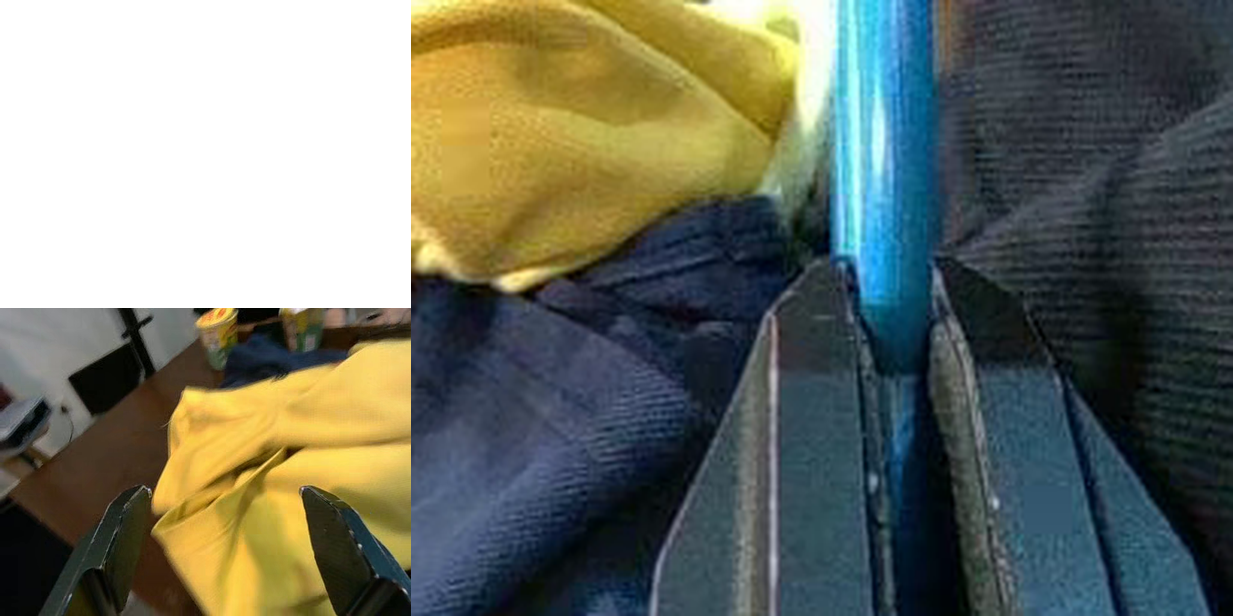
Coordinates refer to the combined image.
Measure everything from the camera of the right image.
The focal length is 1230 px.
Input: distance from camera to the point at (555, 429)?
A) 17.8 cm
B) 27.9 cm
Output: A) 17.8 cm
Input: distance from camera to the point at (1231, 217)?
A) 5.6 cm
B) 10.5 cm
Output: B) 10.5 cm
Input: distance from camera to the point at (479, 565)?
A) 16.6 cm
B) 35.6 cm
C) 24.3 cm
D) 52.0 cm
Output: A) 16.6 cm
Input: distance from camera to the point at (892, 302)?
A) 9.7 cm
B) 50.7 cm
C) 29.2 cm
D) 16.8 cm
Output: A) 9.7 cm
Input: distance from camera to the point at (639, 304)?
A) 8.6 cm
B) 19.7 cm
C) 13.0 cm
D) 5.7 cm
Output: B) 19.7 cm
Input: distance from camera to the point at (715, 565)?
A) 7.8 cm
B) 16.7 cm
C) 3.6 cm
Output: A) 7.8 cm
